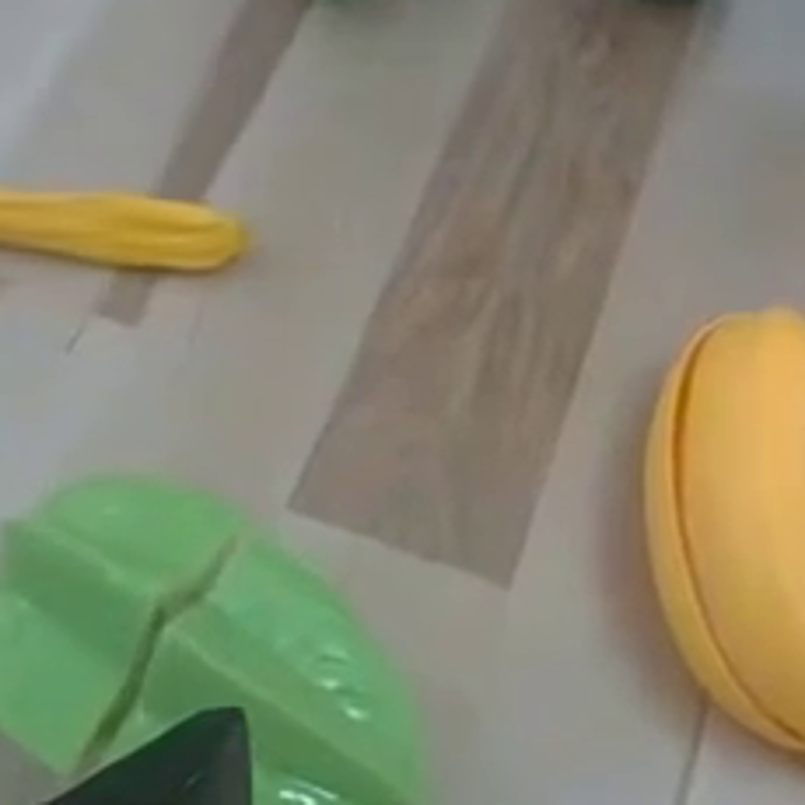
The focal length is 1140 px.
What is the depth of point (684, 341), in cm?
25.4
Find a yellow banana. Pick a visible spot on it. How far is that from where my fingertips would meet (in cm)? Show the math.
Where the fingertips would meet: at (557, 753), depth: about 10.9 cm
Yellow banana: at (747, 425), depth: about 21.1 cm
Forward = object depth - fingertip depth = 21.1 - 10.9 = 10.2 cm
Right of the fingertips: about 4.5 cm
Down from the fingertips: about -4.3 cm
Distance = sqrt(forward^2 + right^2 + down^2) = sqrt(10.2^2 + 4.5^2 + (-4.3)^2) = 11.9 cm
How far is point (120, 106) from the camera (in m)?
0.255
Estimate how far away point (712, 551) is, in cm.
20.4
